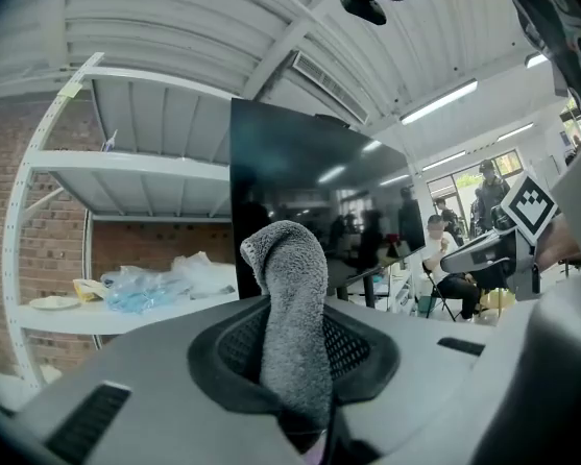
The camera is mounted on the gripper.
Measure how far the surface at x=380, y=152 and the surface at x=298, y=77 are from each other.
around 1108 mm
What distance separates the surface at x=344, y=288 from the camera?
around 691 mm
The surface at x=298, y=77 and the surface at x=178, y=228: which one is nearer to the camera?
the surface at x=178, y=228
How far does the surface at x=167, y=115 lie from the point of view of this shot?
around 538 mm
Is the surface at x=307, y=81 nearer the camera than the surface at x=380, y=152, or is it the reverse?
the surface at x=380, y=152
camera to the surface at x=199, y=136 distance pls
around 752 mm
